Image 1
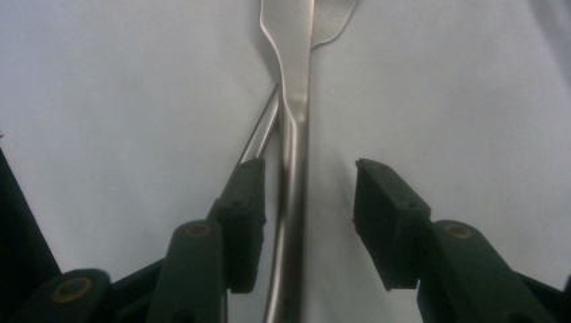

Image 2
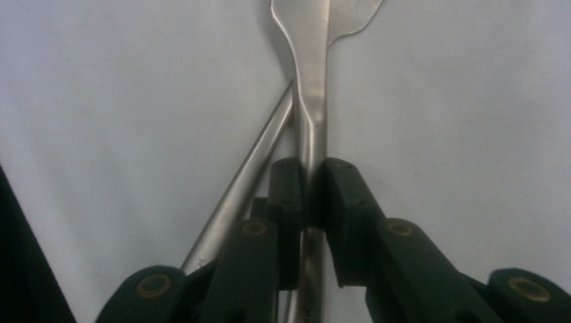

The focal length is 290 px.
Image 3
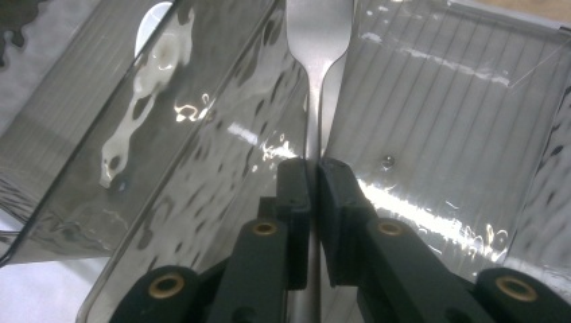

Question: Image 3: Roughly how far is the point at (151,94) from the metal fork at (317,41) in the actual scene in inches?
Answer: Somewhere around 3.3 inches.

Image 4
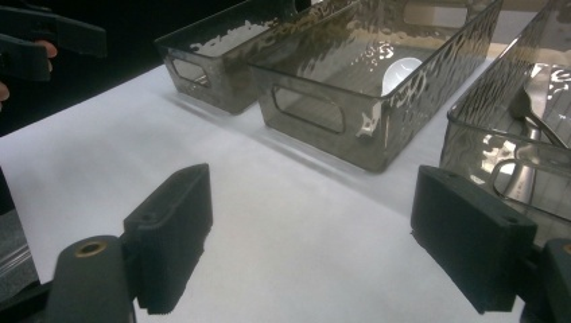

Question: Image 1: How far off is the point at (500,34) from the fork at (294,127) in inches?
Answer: Roughly 3.7 inches in a straight line.

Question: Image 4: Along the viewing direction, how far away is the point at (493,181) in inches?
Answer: The depth is 6.9 inches.

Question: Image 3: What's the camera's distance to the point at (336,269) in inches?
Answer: 3.0 inches.

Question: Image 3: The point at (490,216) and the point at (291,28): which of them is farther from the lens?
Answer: The point at (490,216) sits farther back.

